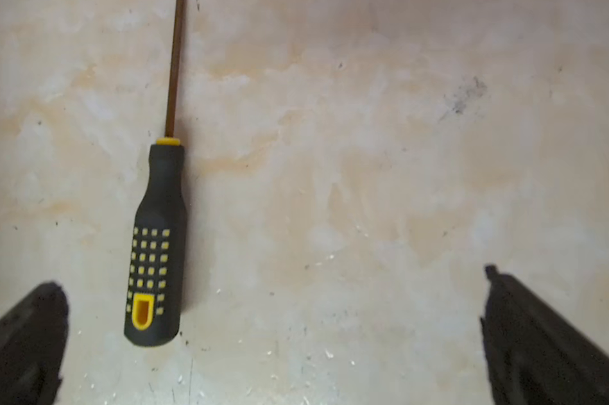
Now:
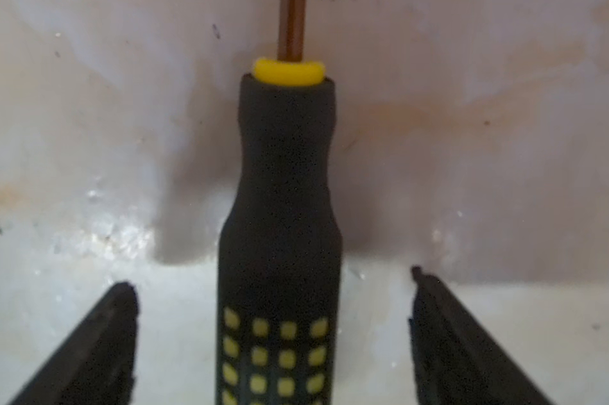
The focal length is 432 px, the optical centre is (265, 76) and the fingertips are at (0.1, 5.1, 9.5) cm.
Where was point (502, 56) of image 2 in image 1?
[249, 139]
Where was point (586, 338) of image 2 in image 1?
[302, 274]
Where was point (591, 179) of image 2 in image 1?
[289, 189]
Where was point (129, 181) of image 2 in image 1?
[111, 197]
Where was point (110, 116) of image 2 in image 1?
[107, 168]
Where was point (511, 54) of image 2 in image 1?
[252, 138]
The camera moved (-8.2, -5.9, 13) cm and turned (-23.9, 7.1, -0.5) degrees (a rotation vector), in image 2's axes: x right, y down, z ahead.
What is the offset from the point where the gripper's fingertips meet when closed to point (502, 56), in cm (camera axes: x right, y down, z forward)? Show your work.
Same point in image 1: (249, 139)
Lens distortion: small
Without the rotation = (249, 139) rotated by (23.9, -7.1, 0.5) degrees = (193, -46)
Disparity in x = 193 − 502 = -309 px
Pixels from centre = 193 − 265 = -72 px
Depth = (focal length × move right − pixels from centre × move ahead) / disparity = (432 × (-8.2) − (-72) × 13) / (-309) = (-3542.4 − (-936)) / (-309) = -2606.4 / (-309) = 8.4 cm
Right of the camera = (x − centre x) × depth / focal length = (502 − 265) × 8.4 / 432 = 4.6 cm
Down from the camera = (y − centre y) × depth / focal length = (56 − 76) × 8.4 / 432 = -0.4 cm
From the fingertips = (right, down, depth) − fingertips = (4.6, -0.4, 8.4) − (0.1, 5.1, 9.5) = (4.5, -5.5, -1.1) cm
Would closing now pinch that exact spot? no
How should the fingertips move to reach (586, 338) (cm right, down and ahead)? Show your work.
Same point in image 1: (302, 274)
Lens distortion: small
Without the rotation = (302, 274) rotated by (23.9, -7.1, 0.5) degrees = (246, 81)
Disparity in x = 246 − 586 = -340 px
Pixels from centre = 246 − 265 = -19 px
Depth = (focal length × move right − pixels from centre × move ahead) / disparity = (432 × (-8.2) − (-19) × 13) / (-340) = (-3542.4 − (-247)) / (-340) = -3295.4 / (-340) = 9.7 cm
Right of the camera ≈ 7.2 cm
Down from the camera ≈ 5.5 cm
From the fingertips = (right, down, depth) − fingertips = (7.2, 5.5, 9.7) − (0.1, 5.1, 9.5) = (7.1, 0.4, 0.2) cm
Would closing now pinch that exact spot? no
